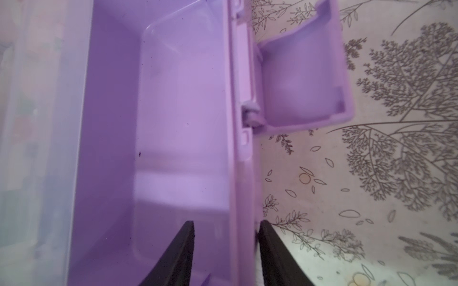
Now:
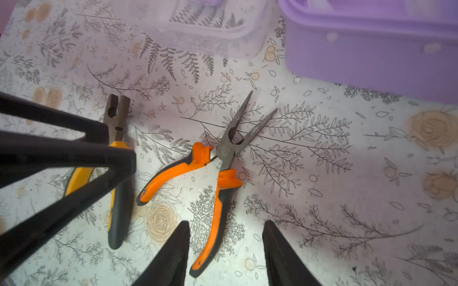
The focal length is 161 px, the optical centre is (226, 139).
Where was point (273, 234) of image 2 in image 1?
on the gripper
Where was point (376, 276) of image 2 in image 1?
out of view
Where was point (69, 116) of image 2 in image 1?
moved
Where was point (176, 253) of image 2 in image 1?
on the gripper
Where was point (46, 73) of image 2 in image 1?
out of view
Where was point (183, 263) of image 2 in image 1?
on the gripper
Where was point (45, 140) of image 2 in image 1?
moved
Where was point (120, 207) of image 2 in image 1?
out of view
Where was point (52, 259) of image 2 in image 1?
out of view
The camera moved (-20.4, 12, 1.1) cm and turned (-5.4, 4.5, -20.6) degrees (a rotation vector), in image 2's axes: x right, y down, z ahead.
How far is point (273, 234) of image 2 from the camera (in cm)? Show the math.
Match in image 1: it moves with the camera, so can't triangulate
Depth ≈ 8.0 cm
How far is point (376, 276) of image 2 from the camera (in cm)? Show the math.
Match in image 1: out of view, so can't triangulate
Depth ≈ 11.9 cm
